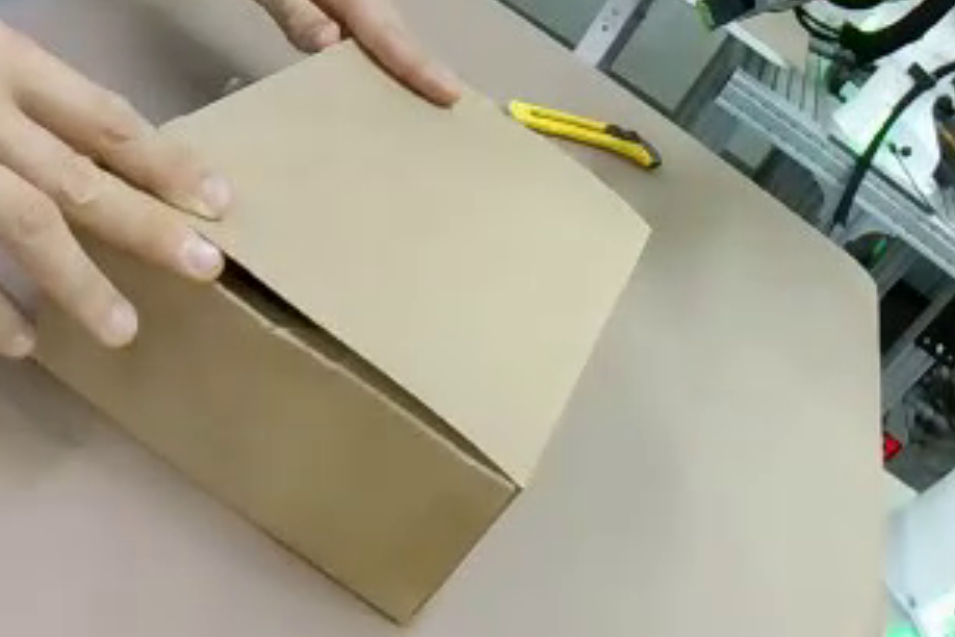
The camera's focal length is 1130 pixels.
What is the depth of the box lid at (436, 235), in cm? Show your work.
Actual size ≈ 17.9 cm
Edges: (248, 88), (587, 354)
Apparent size = √((587 - 248)² + (354 - 88)²) = 431 px
Depth = focal length · actual size / apparent size = 1130 · 17.9 / 431 = 46.9 cm
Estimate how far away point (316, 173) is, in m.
0.44
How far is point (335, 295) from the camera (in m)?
0.39
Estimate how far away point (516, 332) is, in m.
0.43
